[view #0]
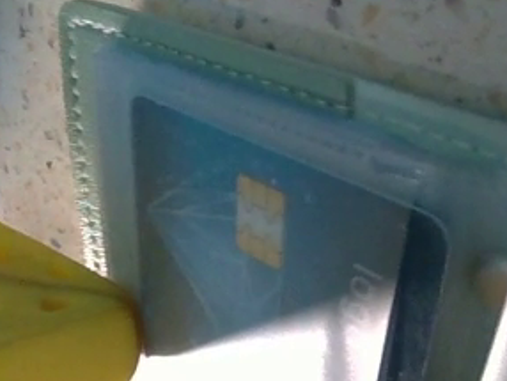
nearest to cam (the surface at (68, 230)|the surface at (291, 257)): the surface at (291, 257)
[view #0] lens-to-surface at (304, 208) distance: 86 millimetres
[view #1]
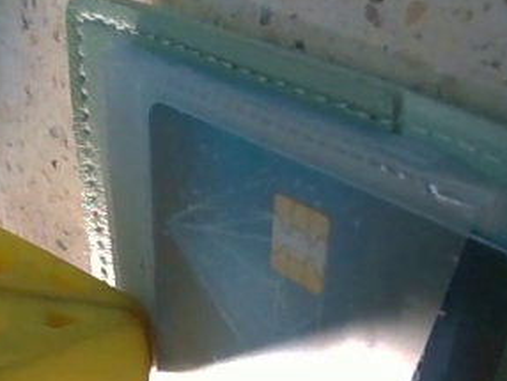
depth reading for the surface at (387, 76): 77 millimetres
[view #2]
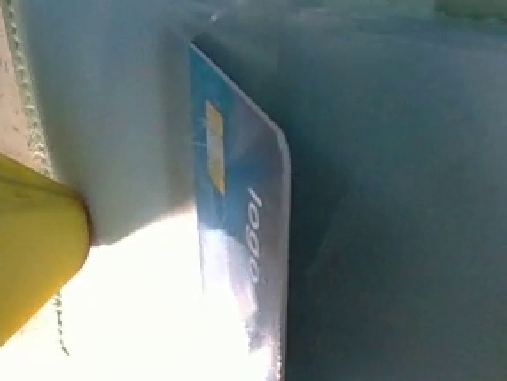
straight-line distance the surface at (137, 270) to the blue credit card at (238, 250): 44 millimetres
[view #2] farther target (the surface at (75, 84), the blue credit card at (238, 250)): the surface at (75, 84)
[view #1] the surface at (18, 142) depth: 155 millimetres
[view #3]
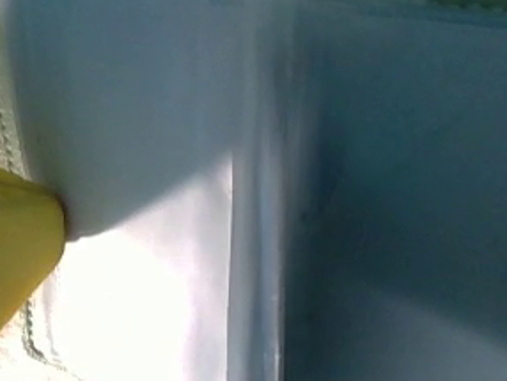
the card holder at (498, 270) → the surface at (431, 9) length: 41 millimetres
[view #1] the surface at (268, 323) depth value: 93 millimetres
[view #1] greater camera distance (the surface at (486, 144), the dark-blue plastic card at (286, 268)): the dark-blue plastic card at (286, 268)
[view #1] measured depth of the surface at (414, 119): 72 millimetres
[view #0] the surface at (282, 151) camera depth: 86 millimetres
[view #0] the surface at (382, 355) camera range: 82 millimetres
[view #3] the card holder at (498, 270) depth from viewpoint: 107 millimetres
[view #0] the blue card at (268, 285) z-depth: 94 millimetres
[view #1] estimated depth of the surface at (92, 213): 130 millimetres
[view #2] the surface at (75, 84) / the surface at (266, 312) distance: 70 millimetres
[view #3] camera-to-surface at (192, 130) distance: 134 millimetres
